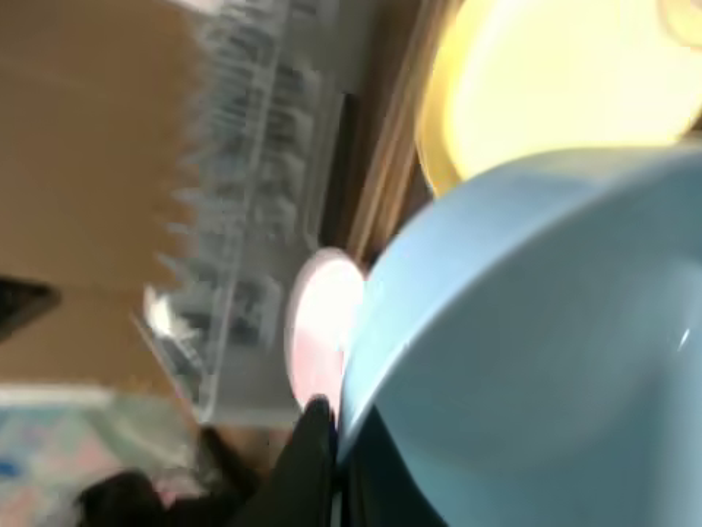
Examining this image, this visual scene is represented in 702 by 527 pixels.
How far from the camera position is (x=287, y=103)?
0.410 m

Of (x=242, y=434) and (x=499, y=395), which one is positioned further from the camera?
(x=242, y=434)

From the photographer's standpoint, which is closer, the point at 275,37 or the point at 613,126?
the point at 613,126

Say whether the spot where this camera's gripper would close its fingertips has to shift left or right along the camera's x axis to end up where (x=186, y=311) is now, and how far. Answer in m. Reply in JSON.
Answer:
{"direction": "left", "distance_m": 0.214}

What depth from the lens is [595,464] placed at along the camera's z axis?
0.138m

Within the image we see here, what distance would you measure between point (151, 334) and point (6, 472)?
20.29 inches

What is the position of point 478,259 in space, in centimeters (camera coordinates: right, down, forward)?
(2.1, -0.1, 7.9)

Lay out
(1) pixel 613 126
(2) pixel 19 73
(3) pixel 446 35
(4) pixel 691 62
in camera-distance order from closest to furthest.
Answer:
1. (4) pixel 691 62
2. (1) pixel 613 126
3. (3) pixel 446 35
4. (2) pixel 19 73

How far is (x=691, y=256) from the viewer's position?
121 millimetres

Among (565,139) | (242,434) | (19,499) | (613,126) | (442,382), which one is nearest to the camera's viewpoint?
(442,382)

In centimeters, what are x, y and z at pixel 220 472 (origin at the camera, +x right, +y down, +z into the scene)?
(-16.0, 25.4, 57.3)

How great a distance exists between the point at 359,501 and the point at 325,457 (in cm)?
1.1

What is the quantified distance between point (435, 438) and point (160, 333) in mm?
591

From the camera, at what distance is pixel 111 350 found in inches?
37.39

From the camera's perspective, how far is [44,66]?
2.778 ft

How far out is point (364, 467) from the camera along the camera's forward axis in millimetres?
68

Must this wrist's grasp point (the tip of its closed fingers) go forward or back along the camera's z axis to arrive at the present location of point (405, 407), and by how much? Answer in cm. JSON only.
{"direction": "forward", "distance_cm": 3.4}

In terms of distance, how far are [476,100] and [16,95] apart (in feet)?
2.890

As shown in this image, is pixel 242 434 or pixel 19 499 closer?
pixel 242 434

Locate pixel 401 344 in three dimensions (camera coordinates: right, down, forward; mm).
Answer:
(8, 13, 77)

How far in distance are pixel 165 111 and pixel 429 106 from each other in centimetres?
79.3

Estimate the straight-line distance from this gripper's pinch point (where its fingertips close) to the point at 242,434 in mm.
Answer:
542

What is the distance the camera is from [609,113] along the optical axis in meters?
0.232

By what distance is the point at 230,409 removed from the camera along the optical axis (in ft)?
1.330

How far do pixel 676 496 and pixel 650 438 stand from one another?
15 millimetres

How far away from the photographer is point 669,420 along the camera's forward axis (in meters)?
0.131

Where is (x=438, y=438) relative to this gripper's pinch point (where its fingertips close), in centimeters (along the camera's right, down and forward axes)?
(2.8, 1.5, 4.0)
